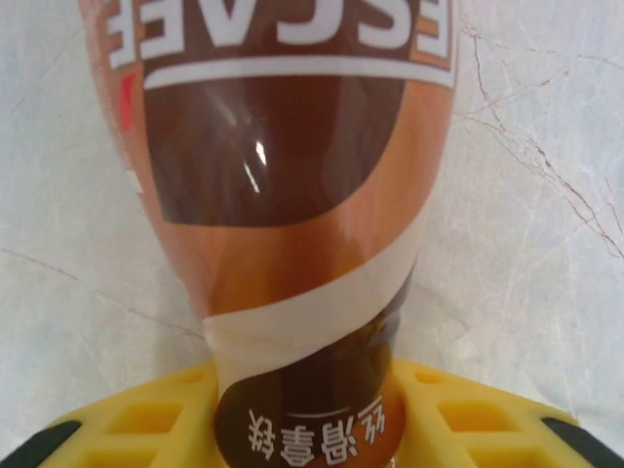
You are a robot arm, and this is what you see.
Work out how far the pale tabletop located at (545, 195) is from the camera's viewpoint. Answer in centimetres.
10.3

Please report the distance between the lens and the brown bottle located at (292, 244). Answer in centimetres.
4.7

Is it pixel (453, 356) or pixel (154, 410) that's closer to the camera?
pixel (154, 410)

Looking at this photo, is pixel (611, 358) or pixel (193, 388) farther from where the picture was taken?
pixel (611, 358)

how far away is pixel (51, 133) from the camera in this shot
Answer in centimetres.
8.8

Along the viewing direction, how far away is pixel (39, 291) (centimetres)?
8.8

Where along the depth axis is pixel (86, 221), counting from the camera (centimetres)?
8.9

